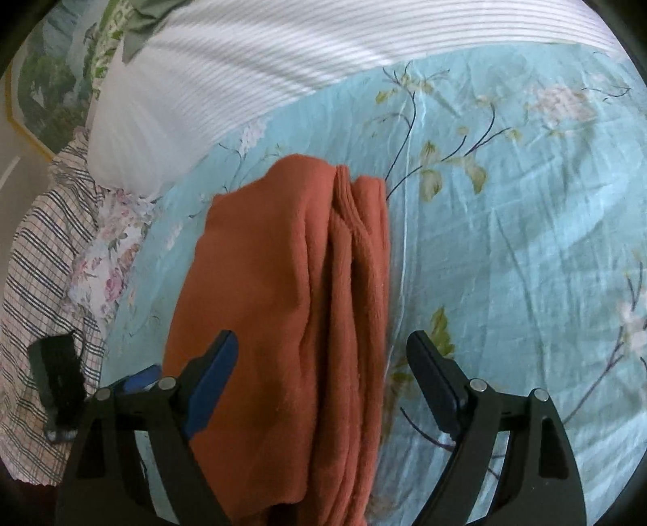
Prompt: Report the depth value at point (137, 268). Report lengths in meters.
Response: Approximately 0.522 m

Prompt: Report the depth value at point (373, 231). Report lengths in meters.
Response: Approximately 0.146 m

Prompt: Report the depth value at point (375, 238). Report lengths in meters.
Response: Approximately 0.145 m

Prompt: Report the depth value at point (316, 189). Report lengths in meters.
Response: Approximately 0.154 m

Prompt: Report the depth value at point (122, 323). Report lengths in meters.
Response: Approximately 0.468 m

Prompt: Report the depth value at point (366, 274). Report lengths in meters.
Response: Approximately 0.133 m

